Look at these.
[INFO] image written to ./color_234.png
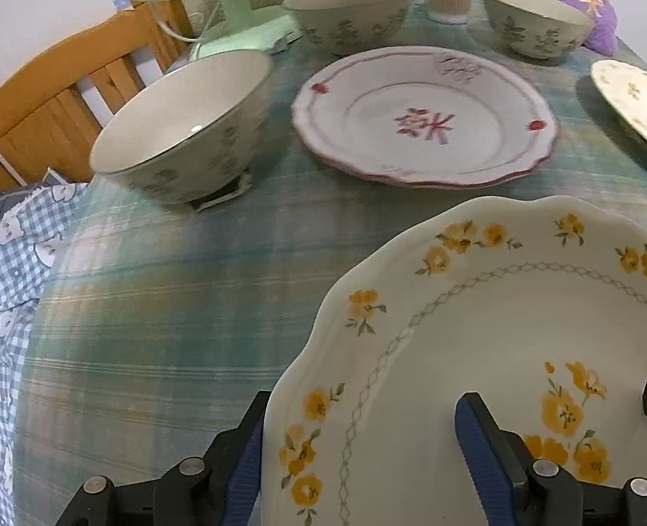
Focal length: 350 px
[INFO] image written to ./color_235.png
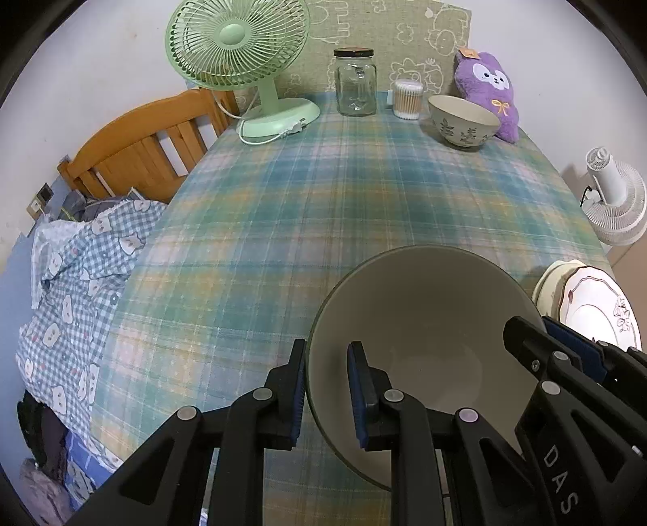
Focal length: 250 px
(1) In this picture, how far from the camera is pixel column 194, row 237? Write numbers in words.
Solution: twenty-seven centimetres
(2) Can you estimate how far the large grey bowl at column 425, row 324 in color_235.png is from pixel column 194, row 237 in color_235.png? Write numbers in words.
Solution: twenty-seven centimetres
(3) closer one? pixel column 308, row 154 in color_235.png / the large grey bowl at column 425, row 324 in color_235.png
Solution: the large grey bowl at column 425, row 324 in color_235.png
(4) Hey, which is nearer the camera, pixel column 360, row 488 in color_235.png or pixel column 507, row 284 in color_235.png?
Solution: pixel column 507, row 284 in color_235.png
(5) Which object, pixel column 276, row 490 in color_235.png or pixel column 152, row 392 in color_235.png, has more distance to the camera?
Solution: pixel column 152, row 392 in color_235.png
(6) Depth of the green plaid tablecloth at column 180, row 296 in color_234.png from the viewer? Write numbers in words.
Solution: twenty centimetres
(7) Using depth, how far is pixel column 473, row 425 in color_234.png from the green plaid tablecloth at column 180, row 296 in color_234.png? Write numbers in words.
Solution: seventeen centimetres
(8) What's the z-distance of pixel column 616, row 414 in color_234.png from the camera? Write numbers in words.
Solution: ten centimetres
